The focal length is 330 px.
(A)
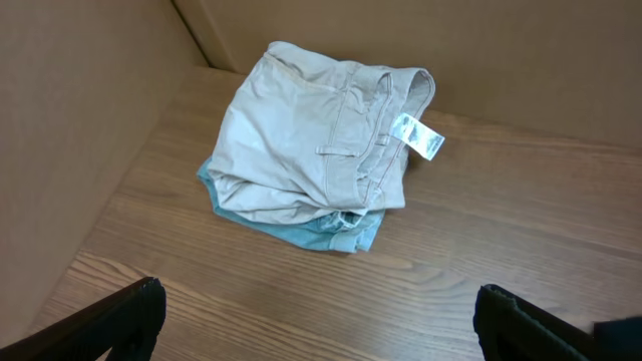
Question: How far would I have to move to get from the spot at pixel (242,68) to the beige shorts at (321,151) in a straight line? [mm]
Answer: Roughly 280 millimeters

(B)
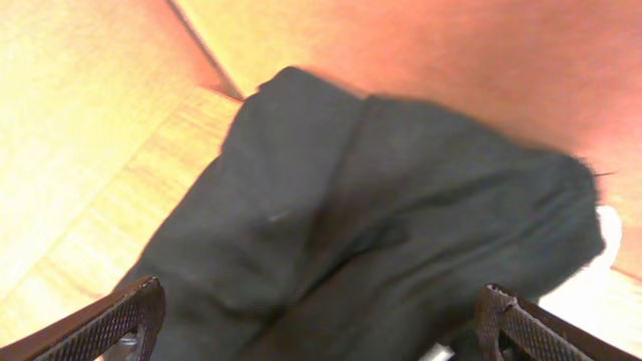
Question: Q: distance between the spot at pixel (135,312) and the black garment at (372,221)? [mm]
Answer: Roughly 94 millimeters

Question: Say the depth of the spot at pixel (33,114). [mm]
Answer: Roughly 290 millimeters

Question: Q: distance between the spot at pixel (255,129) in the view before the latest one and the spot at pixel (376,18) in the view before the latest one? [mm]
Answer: Roughly 208 millimeters

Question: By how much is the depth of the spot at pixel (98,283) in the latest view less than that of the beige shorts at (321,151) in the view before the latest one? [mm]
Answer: 87 millimeters

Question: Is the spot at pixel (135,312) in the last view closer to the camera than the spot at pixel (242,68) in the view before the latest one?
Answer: Yes

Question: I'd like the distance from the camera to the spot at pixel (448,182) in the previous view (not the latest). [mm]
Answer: Roughly 477 millimeters

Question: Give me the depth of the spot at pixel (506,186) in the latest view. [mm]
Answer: Roughly 149 millimeters

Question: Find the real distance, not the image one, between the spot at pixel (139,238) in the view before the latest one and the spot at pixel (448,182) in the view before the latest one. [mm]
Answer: Roughly 463 millimeters

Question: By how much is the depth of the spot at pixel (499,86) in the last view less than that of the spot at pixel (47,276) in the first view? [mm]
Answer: 283 millimeters

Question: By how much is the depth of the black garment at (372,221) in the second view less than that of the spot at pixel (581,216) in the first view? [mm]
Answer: 294 millimeters

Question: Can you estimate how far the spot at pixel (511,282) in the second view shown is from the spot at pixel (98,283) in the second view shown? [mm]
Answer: Roughly 369 millimeters

